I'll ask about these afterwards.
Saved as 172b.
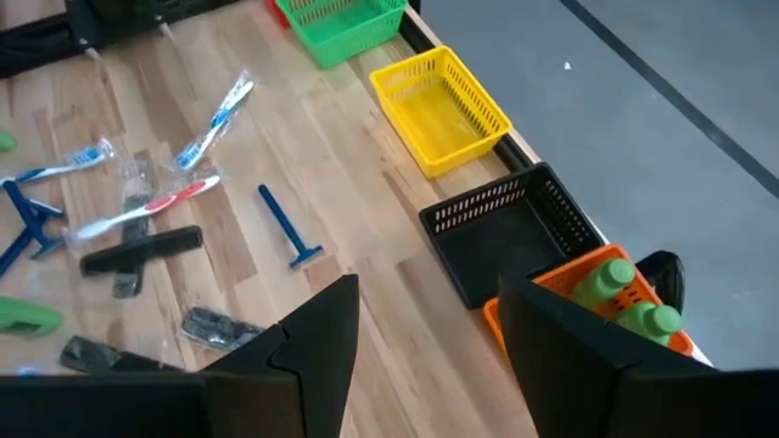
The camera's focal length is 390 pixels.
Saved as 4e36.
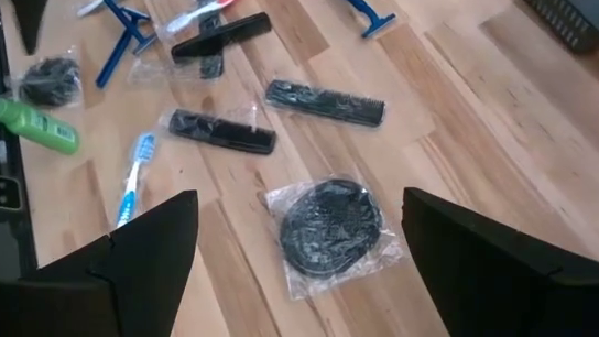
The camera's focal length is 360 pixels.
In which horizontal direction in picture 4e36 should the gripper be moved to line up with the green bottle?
Left
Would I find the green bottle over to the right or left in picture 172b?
Right
